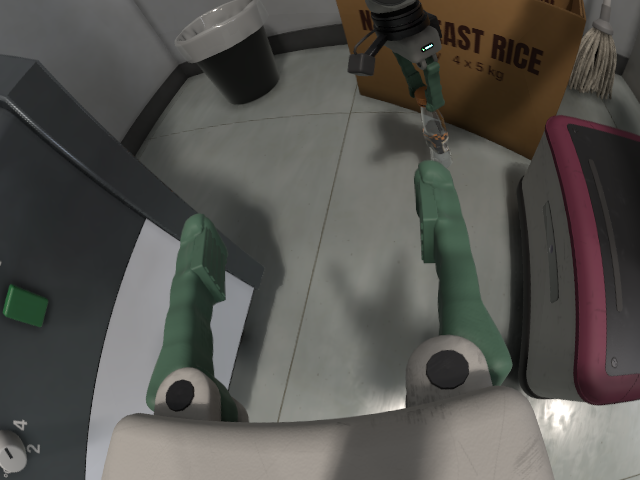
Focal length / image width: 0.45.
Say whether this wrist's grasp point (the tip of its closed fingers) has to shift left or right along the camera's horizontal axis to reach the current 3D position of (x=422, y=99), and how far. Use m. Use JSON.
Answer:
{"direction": "right", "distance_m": 0.153}

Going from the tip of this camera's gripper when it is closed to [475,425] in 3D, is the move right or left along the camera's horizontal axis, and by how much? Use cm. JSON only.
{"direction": "right", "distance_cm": 2.6}

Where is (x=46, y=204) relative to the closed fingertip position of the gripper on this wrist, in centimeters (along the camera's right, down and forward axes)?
(-19.2, -1.2, 0.4)

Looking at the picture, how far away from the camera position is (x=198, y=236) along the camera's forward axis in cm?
12.3

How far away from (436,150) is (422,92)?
11.7cm

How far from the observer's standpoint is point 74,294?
166 mm

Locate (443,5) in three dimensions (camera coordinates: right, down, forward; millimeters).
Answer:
(220, -419, 362)

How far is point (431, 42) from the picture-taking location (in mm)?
261

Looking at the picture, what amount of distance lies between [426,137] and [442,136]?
1.30 inches

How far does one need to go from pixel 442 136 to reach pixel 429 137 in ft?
0.078

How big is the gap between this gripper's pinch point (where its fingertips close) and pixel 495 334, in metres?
0.097

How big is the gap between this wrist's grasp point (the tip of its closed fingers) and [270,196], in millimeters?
548

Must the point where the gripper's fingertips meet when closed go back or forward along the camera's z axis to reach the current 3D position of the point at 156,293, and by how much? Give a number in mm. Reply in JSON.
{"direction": "forward", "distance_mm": 117}

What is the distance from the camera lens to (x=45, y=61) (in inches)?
19.75

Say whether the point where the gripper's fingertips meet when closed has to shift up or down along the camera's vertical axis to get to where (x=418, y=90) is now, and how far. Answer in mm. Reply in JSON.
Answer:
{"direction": "up", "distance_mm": 212}

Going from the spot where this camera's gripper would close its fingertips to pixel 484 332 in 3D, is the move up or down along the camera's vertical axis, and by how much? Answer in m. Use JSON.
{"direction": "down", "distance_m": 0.035}

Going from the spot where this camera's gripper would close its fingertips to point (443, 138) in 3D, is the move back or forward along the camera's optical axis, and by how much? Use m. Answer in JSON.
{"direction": "forward", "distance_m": 0.297}

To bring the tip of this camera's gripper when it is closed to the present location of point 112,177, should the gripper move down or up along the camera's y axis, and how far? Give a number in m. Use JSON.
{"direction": "up", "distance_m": 0.038}

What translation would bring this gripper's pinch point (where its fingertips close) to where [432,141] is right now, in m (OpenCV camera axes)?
(0.197, -0.156, 0.316)

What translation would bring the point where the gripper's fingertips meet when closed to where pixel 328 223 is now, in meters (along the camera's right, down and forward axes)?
(0.021, -0.020, 0.456)
